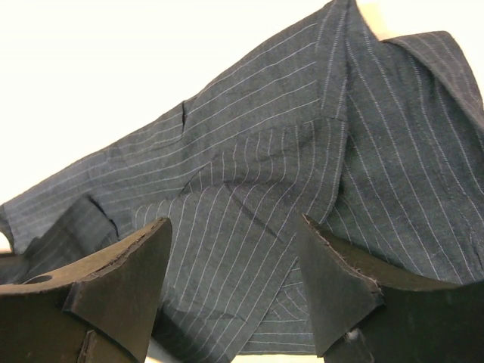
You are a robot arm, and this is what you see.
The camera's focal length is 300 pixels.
For alignment with the cloth at <336, 125>, what lateral step should the arm take? A rough figure will do. Tell me briefly.
About 69 millimeters right, I think.

From the tips of the fingers, how far forward along the approach axis is the cloth at <336, 125>? A rough figure will do. Tell me briefly.
78 millimeters from the fingertips.

